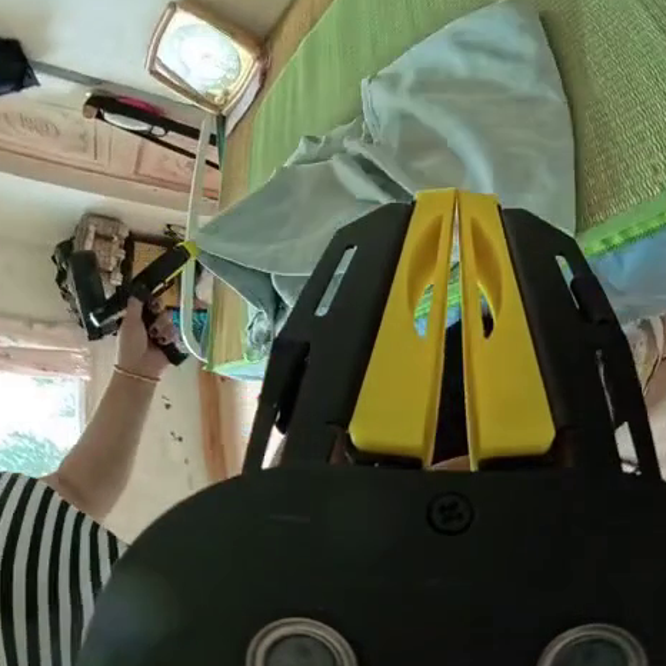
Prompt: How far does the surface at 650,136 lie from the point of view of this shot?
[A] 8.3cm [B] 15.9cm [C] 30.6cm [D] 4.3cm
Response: B

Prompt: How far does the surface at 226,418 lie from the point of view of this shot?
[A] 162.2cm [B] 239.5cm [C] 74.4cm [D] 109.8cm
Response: B

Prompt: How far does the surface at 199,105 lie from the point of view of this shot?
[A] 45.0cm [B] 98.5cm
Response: B

